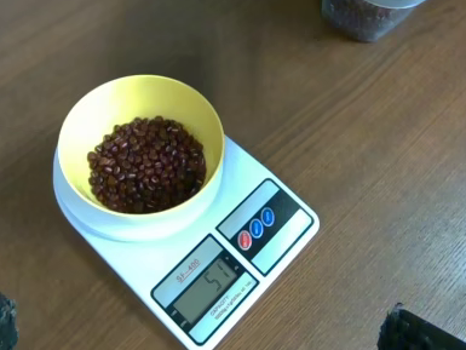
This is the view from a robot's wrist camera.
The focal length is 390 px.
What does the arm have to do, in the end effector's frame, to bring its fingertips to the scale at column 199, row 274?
left 3 mm, then down 124 mm, then forward 177 mm
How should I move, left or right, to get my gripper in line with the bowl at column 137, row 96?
left
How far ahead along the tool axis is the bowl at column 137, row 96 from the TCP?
250 mm
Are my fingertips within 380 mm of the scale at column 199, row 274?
yes
